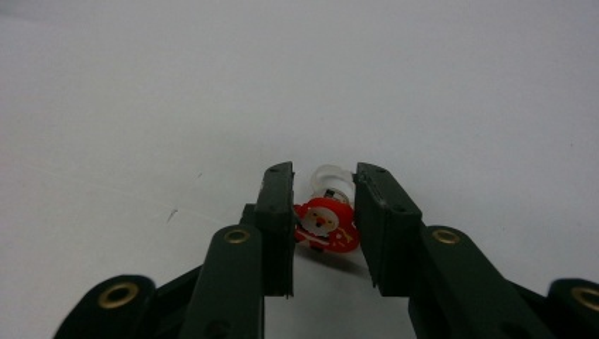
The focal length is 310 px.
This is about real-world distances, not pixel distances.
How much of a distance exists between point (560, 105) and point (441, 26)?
0.241 ft

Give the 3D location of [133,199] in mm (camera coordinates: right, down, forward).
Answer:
(-65, 12, 121)

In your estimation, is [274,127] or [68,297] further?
[274,127]

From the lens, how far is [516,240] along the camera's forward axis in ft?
0.368

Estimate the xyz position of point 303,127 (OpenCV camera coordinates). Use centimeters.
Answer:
(0.2, -1.9, 13.9)

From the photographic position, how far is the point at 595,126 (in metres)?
0.138

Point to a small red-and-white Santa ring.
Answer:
[325,219]

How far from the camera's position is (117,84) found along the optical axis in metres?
0.153

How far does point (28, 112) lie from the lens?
0.144m

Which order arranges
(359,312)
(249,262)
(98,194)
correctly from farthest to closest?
(98,194) → (359,312) → (249,262)

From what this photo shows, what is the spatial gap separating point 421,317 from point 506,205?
0.077 m

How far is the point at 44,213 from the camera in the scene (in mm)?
118

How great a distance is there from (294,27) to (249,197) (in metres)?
0.108

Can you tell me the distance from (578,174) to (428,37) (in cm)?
9.8

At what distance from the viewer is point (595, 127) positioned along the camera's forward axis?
0.138 m

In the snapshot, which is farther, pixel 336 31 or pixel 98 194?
pixel 336 31

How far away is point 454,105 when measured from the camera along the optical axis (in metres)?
0.145

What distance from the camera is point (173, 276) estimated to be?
0.346 feet
